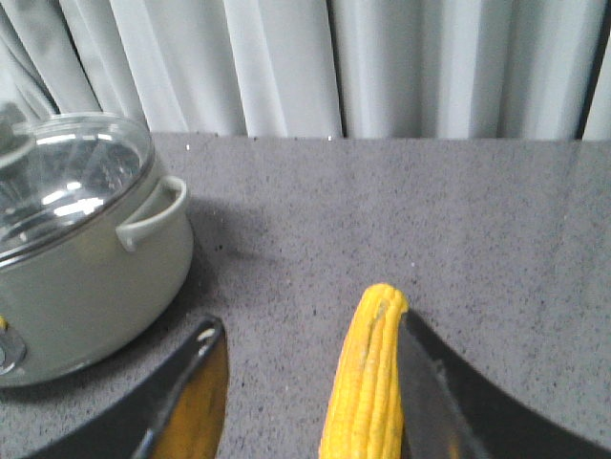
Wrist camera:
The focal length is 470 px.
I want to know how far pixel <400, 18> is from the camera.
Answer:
approx. 585mm
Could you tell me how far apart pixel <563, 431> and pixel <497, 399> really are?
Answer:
approx. 11mm
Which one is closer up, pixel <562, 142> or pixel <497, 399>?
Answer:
pixel <497, 399>
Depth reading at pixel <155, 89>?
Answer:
approx. 726mm
